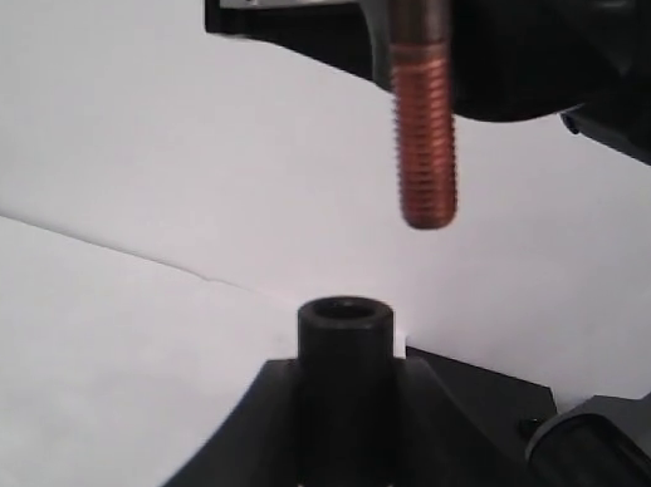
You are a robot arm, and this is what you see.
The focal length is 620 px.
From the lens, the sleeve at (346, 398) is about 105 mm away.
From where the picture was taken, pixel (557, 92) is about 133 mm away.
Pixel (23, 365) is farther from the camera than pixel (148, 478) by 82 mm.
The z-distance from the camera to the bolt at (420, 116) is 102 mm.
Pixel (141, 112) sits 693 mm from the camera.
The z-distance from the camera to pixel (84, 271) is 748 mm.
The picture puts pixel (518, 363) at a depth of 757 mm.
